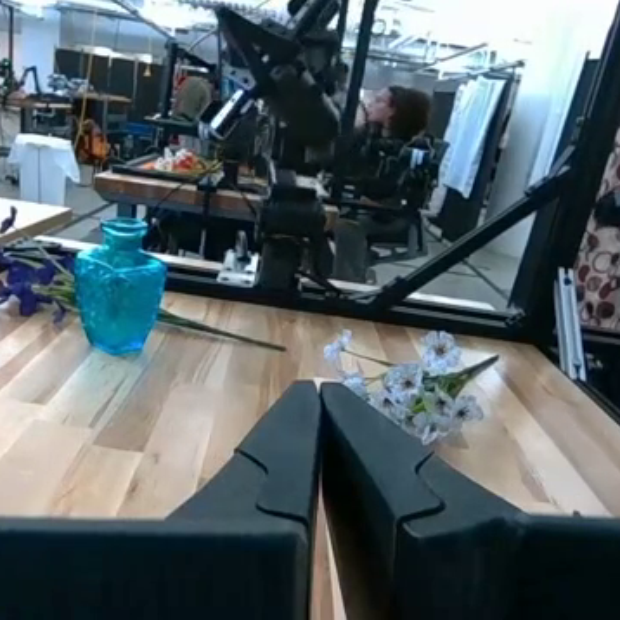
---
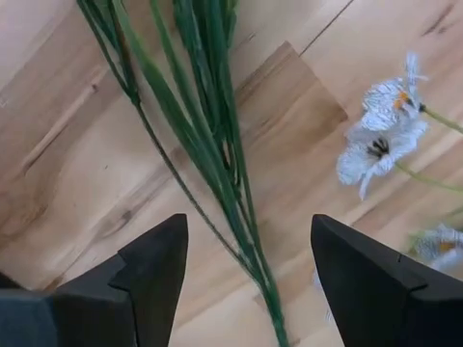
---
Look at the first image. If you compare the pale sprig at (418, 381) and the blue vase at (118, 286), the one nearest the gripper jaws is the pale sprig.
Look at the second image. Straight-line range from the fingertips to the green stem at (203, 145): 4.8 cm.
